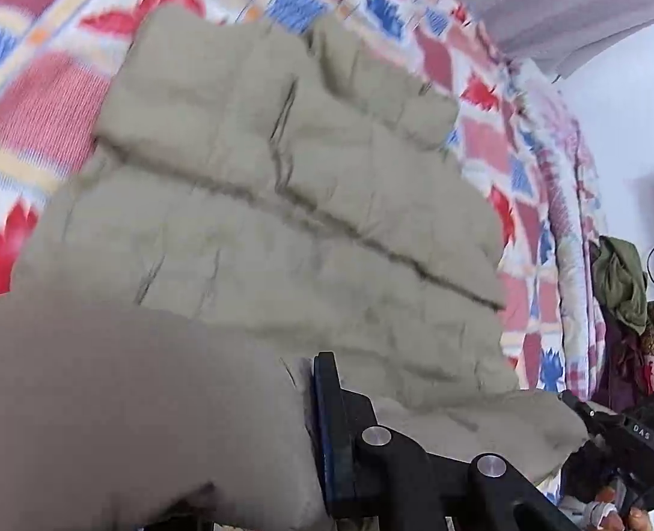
[request] Compare the depth of the padded beige jacket seen at x=293, y=195 and the point at x=596, y=377. Which is farther?
[reply] point at x=596, y=377
[request] Compare the depth of the point at x=173, y=283 and the point at x=484, y=370. Which is farther?
[reply] point at x=484, y=370
[request] Compare the depth of the point at x=117, y=91 and the point at x=553, y=388. Which is farther?
[reply] point at x=553, y=388
[request] Compare the depth of the point at x=576, y=366 and the point at x=370, y=42. Which is farther?
[reply] point at x=576, y=366
[request] Distance between the point at x=596, y=377 and the padded beige jacket seen at x=293, y=195 please
Measure in cm.
[reply] 79.8
